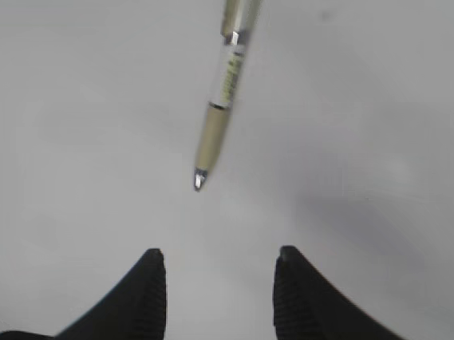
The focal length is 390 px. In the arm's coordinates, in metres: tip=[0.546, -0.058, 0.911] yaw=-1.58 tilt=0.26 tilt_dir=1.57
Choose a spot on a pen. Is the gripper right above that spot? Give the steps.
Pen: at (240, 12)
Going straight down, the gripper lands at: (266, 136)
Error right in the image: about -0.016 m
Error up in the image: about 0.067 m
Image right, in the arm's axes = (cos(yaw), sin(yaw)) = (cos(-1.58), sin(-1.58)) = (-0.009, -1.000)
Image up, in the arm's axes = (-sin(yaw), cos(yaw)) = (1.000, -0.009)
Move = error right * image right + error up * image up = -0.016 * (-0.009, -1.000) + 0.067 * (1.000, -0.009) = (0.067, 0.015) m
New position = tip + move = (0.546, -0.058) + (0.067, 0.015) = (0.613, -0.043) m
Distance to move = sqrt(0.067^2 + 0.015^2) = 0.069 m
Lined up (within 0.02 m)? 0.069 >= 0.02, so no
